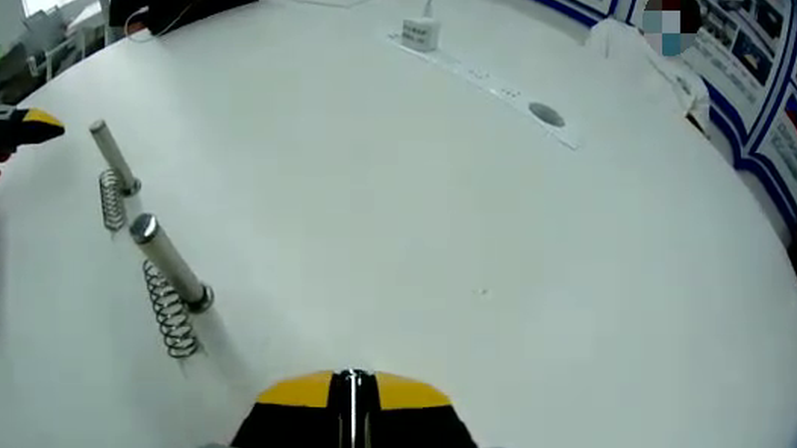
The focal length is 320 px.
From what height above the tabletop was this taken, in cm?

The camera is at 13.4 centimeters.

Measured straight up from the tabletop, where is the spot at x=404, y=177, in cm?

It's 0.0 centimeters up.

